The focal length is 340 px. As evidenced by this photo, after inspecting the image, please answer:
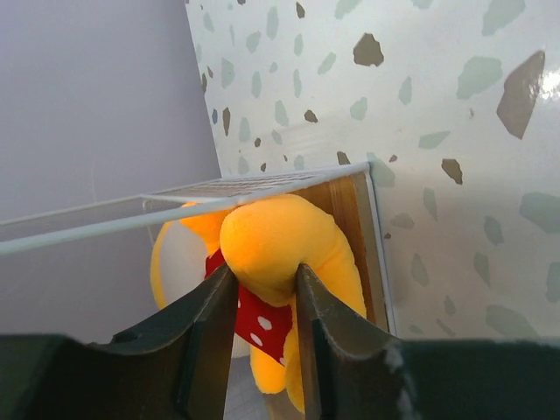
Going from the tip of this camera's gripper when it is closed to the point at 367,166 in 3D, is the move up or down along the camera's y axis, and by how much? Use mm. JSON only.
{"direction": "up", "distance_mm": 48}

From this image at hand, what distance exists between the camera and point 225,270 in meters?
0.128

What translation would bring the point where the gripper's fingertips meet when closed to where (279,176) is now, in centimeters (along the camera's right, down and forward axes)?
(0.4, -5.0, 9.0)

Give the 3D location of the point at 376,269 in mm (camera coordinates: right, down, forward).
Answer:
(50, 31, 188)

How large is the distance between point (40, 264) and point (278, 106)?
0.791ft

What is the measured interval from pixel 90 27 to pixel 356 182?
0.291 meters

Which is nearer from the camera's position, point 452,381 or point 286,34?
point 452,381

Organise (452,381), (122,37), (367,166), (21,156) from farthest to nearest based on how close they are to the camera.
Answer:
(122,37), (21,156), (367,166), (452,381)

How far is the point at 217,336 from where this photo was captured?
0.336ft

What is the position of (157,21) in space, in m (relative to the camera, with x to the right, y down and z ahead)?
(-0.125, -0.187, 0.331)

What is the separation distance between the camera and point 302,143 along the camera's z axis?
8.81 inches

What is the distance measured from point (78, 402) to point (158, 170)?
1.037 ft

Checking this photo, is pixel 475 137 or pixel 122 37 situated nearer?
pixel 475 137

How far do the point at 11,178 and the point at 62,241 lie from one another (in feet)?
0.765

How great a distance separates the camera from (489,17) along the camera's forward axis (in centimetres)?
11.8

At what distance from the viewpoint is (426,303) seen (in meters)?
0.171

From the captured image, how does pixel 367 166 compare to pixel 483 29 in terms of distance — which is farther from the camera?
pixel 367 166

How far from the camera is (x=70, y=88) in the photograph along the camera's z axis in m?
0.297

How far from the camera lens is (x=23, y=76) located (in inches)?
11.09

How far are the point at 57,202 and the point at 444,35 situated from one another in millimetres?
311

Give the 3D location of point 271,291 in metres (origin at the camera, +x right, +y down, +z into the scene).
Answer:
(-0.006, 0.033, 0.141)

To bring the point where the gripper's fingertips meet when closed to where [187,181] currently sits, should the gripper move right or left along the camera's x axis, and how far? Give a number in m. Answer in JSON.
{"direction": "left", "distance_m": 0.090}

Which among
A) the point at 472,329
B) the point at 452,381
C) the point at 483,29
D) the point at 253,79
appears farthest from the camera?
the point at 253,79

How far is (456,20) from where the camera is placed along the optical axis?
0.127m

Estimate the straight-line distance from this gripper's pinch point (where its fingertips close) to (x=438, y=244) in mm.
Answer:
80

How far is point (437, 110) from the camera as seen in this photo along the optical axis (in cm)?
14.2
